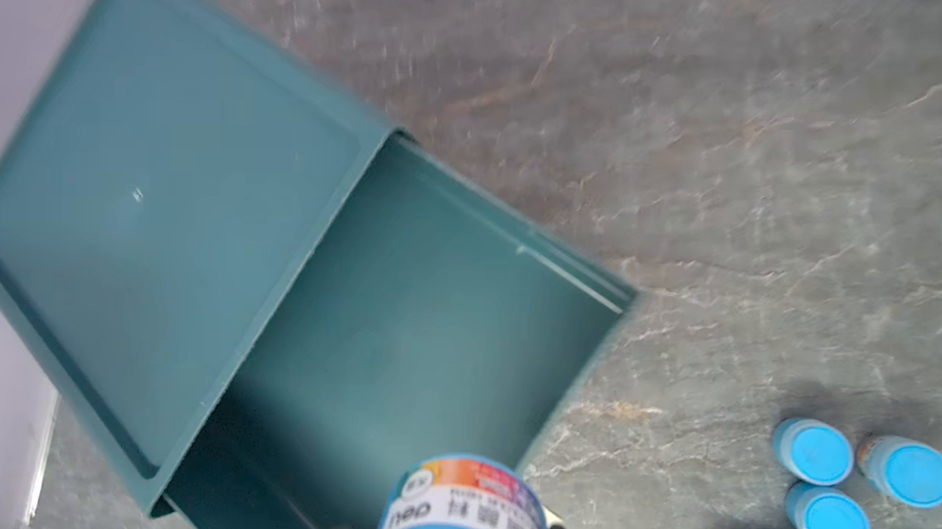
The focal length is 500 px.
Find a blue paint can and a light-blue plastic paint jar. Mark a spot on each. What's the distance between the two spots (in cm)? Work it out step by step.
Blue paint can: at (832, 521), depth ≈ 29.0 cm
Light-blue plastic paint jar: at (812, 446), depth ≈ 29.8 cm
Difference across the image ≈ 3.8 cm
Depth difference = 29.8 - 29.0 = 0.8 cm
Total distance = sqrt(difference across the image^2 + depth difference^2) = sqrt(3.8^2 + 0.8^2) = 3.9 cm
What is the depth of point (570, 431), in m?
0.37
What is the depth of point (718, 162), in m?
0.37
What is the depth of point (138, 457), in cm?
21.8
